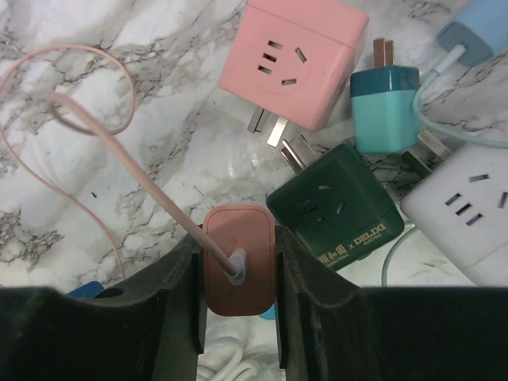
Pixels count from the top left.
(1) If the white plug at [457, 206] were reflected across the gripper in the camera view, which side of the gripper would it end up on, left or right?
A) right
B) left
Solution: B
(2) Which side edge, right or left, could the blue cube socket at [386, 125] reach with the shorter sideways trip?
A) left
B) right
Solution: B
